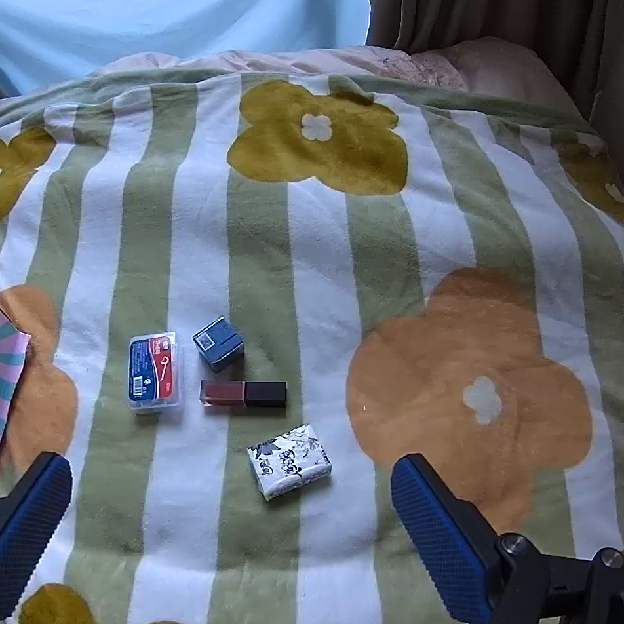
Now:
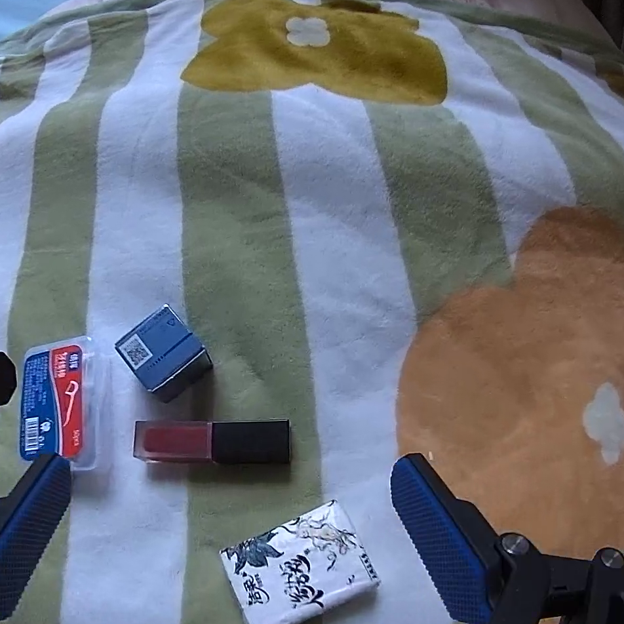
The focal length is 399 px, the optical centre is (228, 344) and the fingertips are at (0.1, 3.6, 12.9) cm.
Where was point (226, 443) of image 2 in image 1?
[251, 394]
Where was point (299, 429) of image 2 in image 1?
[291, 389]
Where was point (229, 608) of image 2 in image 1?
[250, 484]
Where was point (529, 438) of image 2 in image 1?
[426, 403]
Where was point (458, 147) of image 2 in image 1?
[399, 229]
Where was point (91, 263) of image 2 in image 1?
[169, 287]
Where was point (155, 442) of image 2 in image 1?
[212, 392]
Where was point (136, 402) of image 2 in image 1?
[199, 371]
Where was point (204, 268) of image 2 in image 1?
[242, 297]
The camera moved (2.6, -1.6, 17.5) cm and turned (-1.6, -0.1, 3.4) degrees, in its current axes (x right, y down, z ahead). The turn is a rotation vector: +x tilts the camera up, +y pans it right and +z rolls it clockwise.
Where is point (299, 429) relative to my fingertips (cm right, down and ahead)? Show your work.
In image 1: (291, 389)
Lens distortion: small
Without the rotation = (291, 389) rotated by (1.6, 0.1, -3.4) degrees = (294, 374)
Disparity in y = 374 - 429 = -55 px
Pixels from centre = 374 - 344 = 30 px
Depth = (focal length × move down - pixels from centre × move ahead) / disparity = (399 × (-1.6) - 30 × 17.5) / (-55) = (-638.4 - 525) / (-55) = -1163.4 / (-55) = 21.2 cm
Right of the camera ≈ 3.9 cm
Down from the camera ≈ 4.6 cm
Offset = (right, down, depth) - fingertips = (3.9, 4.6, 21.2) - (0.1, 3.6, 12.9) = (3.8, 1.0, 8.3) cm
Would the fingertips close on that exact spot? no
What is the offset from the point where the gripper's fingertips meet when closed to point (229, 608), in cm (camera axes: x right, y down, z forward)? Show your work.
In image 1: (250, 484)
Lens distortion: too large to triangulate
Depth by eye ≈ 16.5 cm
Right of the camera ≈ 0.1 cm
Down from the camera ≈ 13.0 cm
Offset = (right, down, depth) - fingertips = (0.1, 13.0, 16.5) - (0.1, 3.6, 12.9) = (0.0, 9.4, 3.6) cm
Would the fingertips close on that exact spot? no
